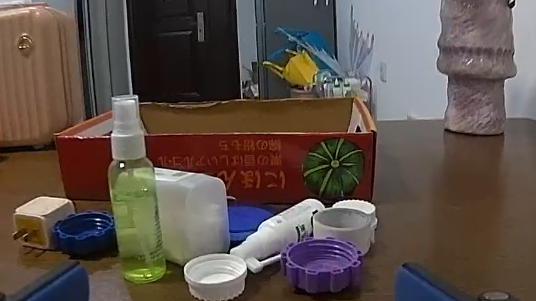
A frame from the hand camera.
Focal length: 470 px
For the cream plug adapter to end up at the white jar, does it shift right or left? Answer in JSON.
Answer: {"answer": "right"}
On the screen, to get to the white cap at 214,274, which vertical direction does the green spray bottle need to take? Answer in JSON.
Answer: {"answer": "down"}
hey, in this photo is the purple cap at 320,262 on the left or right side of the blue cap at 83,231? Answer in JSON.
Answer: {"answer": "right"}
